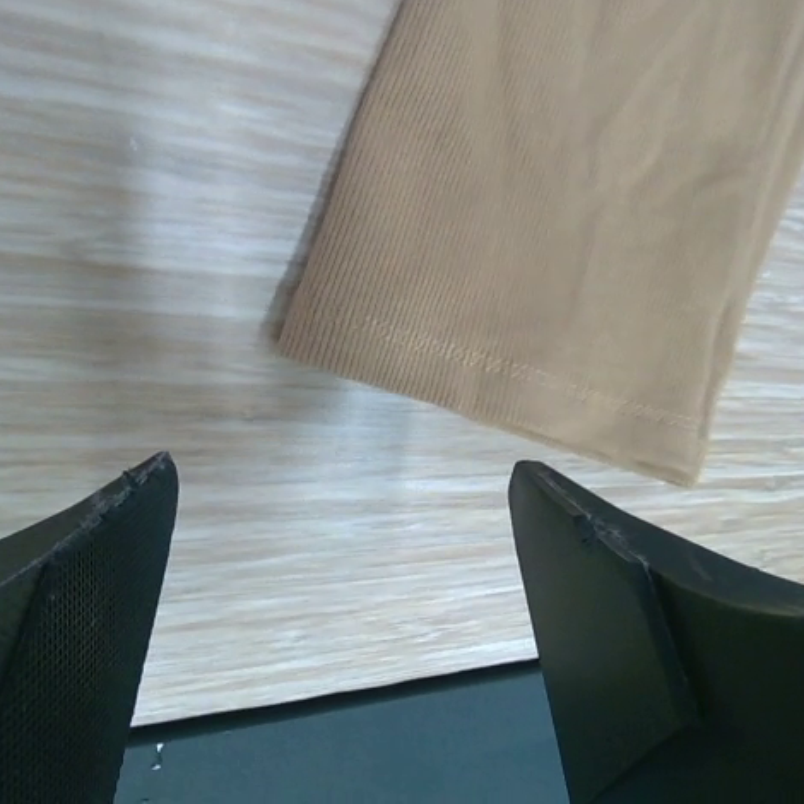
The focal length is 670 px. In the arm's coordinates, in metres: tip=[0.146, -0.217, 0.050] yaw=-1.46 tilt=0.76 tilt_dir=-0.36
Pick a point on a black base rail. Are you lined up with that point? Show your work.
Black base rail: pixel (331, 736)
Where the gripper would land, going straight down: (292, 435)
Offset right in the image ≈ 0.010 m
Offset up in the image ≈ -0.099 m
Image right, in the arm's axes = (cos(yaw), sin(yaw)) = (cos(-1.46), sin(-1.46)) = (0.111, -0.994)
Image up, in the arm's axes = (-sin(yaw), cos(yaw)) = (0.994, 0.111)
Move = offset right × image right + offset up × image up = 0.010 × (0.111, -0.994) + (-0.099) × (0.994, 0.111) = (-0.097, -0.021) m
New position = tip + move = (0.146, -0.217) + (-0.097, -0.021) = (0.049, -0.238) m
Length of the move = √((-0.097)² + (-0.021)²) = 0.099 m
Lined up (within 0.02 m)? 0.099 ≥ 0.02, so no
